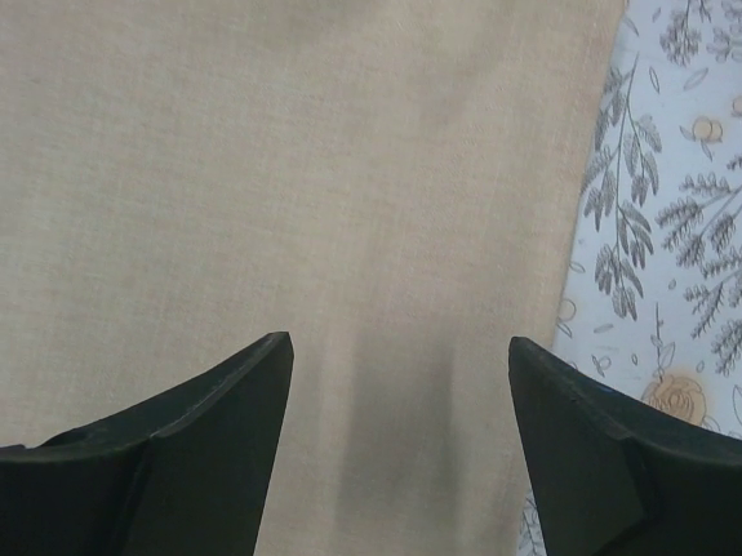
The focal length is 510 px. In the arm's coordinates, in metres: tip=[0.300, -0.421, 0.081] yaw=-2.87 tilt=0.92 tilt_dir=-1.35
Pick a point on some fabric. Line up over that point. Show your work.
Fabric: at (337, 159)
Spot straight below the gripper: (389, 335)
Gap right in the image ≈ -0.023 m
Gap up in the image ≈ 0.072 m
Image right, in the arm's axes = (cos(yaw), sin(yaw)) = (cos(-2.87), sin(-2.87)) = (-0.963, -0.268)
Image up, in the arm's axes = (-sin(yaw), cos(yaw)) = (0.268, -0.963)
Move = gap right × image right + gap up × image up = -0.023 × (-0.963, -0.268) + 0.072 × (0.268, -0.963) = (0.041, -0.063) m
New position = tip + move = (0.300, -0.421) + (0.041, -0.063) = (0.341, -0.484) m
Distance to move = √(0.041² + (-0.063)²) = 0.075 m
Lined up already (within 0.02 m)? 0.075 ≥ 0.02, so no
